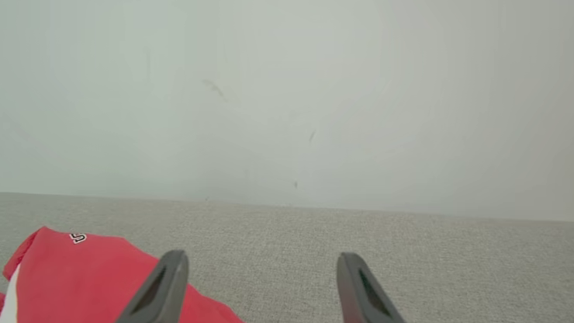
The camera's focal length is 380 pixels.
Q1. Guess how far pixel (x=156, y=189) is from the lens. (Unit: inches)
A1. 29.0 inches.

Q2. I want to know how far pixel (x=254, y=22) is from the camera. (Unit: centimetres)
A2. 58.2 centimetres.

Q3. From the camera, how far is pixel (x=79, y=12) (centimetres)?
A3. 61.5 centimetres.

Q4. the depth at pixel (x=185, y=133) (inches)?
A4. 26.6 inches.

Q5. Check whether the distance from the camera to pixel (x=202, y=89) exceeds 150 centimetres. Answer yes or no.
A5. No.

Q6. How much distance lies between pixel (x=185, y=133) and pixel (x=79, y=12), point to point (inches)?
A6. 9.9 inches.

